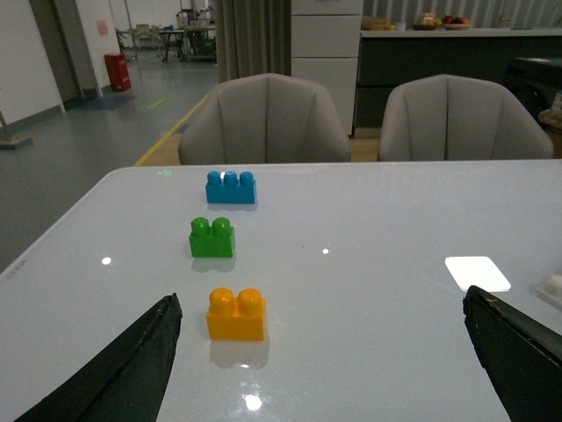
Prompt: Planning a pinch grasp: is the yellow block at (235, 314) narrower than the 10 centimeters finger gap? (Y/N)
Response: Y

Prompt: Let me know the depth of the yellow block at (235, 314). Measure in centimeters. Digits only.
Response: 38

